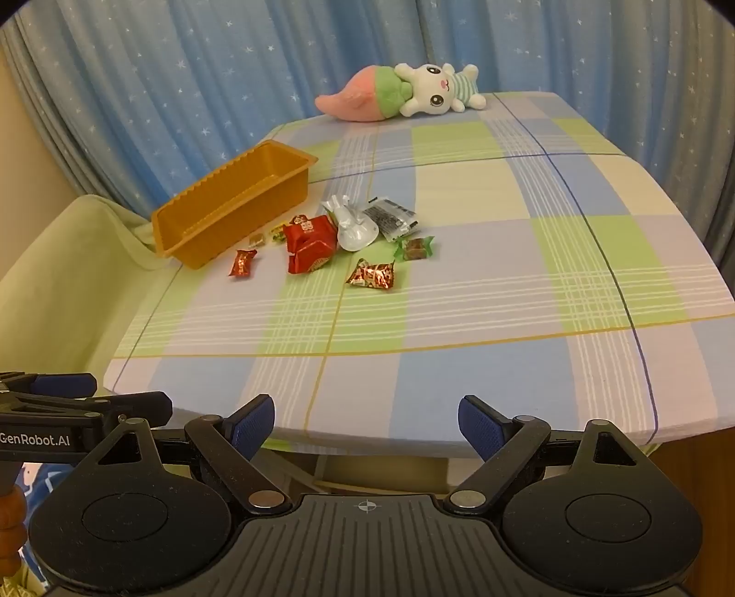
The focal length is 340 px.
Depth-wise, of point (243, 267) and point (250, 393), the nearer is point (250, 393).
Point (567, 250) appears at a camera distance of 32.5 cm.
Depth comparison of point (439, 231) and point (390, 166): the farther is point (390, 166).
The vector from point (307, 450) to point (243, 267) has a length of 25.0 cm.
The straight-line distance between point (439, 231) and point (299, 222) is 18.9 cm.
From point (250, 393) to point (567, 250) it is 36.0 cm.
